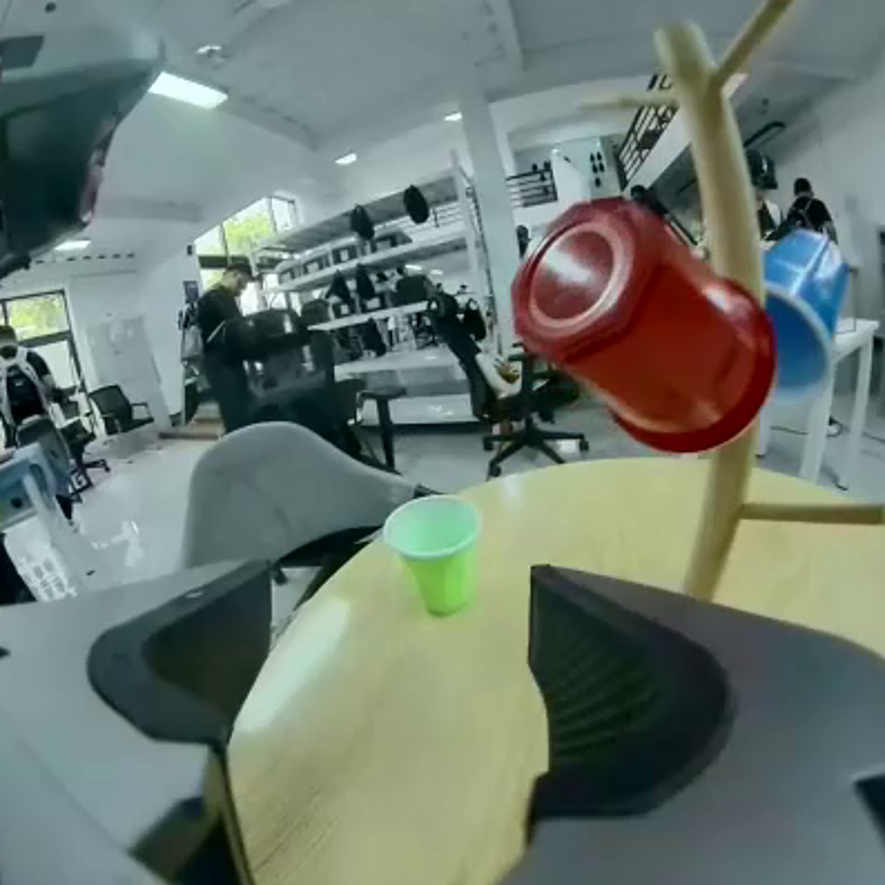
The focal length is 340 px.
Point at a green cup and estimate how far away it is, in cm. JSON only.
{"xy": [431, 531], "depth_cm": 26.7}
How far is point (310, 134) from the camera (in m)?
2.683
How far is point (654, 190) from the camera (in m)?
4.555
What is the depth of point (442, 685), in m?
0.183
